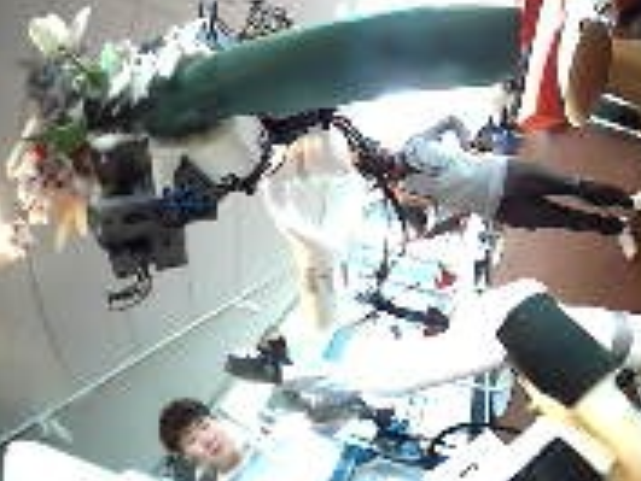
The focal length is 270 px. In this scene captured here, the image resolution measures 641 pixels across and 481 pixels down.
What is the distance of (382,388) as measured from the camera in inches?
16.30

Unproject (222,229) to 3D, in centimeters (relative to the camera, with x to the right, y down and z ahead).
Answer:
(-84.6, -8.4, 236.2)

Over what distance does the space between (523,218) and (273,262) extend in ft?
8.431

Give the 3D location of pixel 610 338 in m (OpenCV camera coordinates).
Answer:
(0.424, 0.166, 0.254)

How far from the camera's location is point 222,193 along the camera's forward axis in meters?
0.223

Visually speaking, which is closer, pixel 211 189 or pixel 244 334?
pixel 211 189

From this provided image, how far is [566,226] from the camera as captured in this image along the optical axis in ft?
3.340

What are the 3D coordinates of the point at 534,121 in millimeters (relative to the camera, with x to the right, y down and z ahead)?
(2225, -1272, 2161)

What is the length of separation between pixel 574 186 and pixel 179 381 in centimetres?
304.7

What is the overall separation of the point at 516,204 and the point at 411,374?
3.725 feet

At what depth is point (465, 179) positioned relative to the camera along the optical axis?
3.844 feet

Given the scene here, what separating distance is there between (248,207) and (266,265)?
2.421 feet

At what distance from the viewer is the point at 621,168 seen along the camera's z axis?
102.1 centimetres

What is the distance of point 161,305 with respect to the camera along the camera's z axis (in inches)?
75.58

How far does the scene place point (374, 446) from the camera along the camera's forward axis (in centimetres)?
67.5

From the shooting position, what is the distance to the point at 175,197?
204 millimetres

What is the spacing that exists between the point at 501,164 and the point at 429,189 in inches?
15.14

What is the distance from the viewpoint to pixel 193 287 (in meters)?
2.185

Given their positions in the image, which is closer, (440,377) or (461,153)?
(440,377)

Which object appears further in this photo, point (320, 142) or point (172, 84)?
point (320, 142)

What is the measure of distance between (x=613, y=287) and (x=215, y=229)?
2886mm

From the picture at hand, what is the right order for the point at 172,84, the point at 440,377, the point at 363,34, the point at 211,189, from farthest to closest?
the point at 440,377, the point at 211,189, the point at 172,84, the point at 363,34

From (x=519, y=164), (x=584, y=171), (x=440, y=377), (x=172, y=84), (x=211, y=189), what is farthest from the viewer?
(x=584, y=171)
